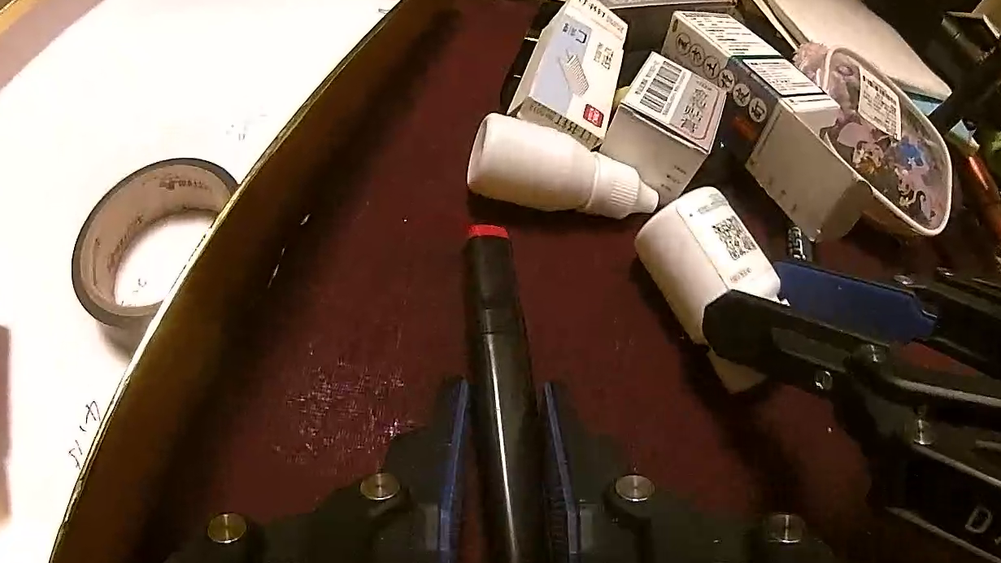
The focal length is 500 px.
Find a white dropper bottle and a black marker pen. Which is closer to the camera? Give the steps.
White dropper bottle: pixel (557, 172), depth ≈ 14.8 cm
Black marker pen: pixel (500, 363), depth ≈ 12.2 cm
Depths: 12.2 < 14.8
Closer to the camera: black marker pen
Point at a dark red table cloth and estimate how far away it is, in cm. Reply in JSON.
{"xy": [345, 314], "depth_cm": 13.5}
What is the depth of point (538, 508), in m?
0.104
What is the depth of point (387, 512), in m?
0.074
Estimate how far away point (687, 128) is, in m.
0.151
